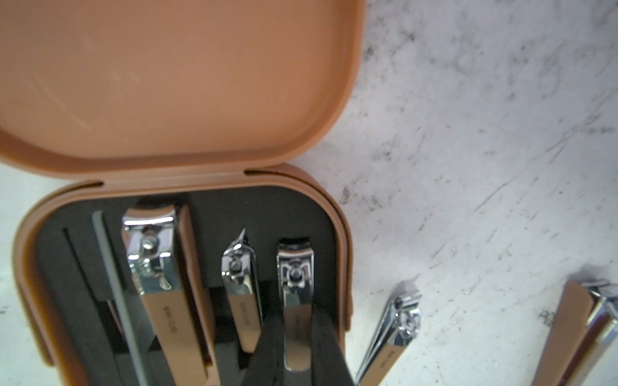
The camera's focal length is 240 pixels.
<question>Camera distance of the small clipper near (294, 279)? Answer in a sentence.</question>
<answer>It's roughly 3.3 inches from the lens.</answer>
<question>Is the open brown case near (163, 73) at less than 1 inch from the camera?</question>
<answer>No</answer>
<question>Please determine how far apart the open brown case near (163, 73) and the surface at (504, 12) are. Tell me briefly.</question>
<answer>Approximately 4.7 inches.</answer>
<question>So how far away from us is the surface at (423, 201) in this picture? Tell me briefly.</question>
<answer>4.2 inches or so.</answer>
